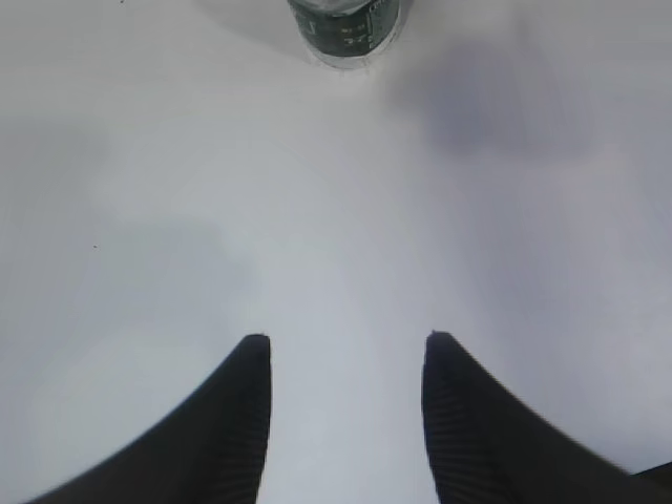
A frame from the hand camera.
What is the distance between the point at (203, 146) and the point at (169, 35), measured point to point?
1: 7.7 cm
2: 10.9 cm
1: 7.7 cm
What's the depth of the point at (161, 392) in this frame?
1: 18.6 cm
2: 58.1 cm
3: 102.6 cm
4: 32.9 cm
4: 32.9 cm
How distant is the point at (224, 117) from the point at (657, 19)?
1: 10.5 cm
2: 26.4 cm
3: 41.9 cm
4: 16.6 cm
2: 26.4 cm
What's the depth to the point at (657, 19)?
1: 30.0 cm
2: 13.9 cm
1: 30.0 cm
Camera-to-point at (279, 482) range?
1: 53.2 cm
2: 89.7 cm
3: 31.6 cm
3: 31.6 cm
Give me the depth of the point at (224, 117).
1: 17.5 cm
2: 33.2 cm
2: 33.2 cm
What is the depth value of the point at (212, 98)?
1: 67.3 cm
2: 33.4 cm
2: 33.4 cm
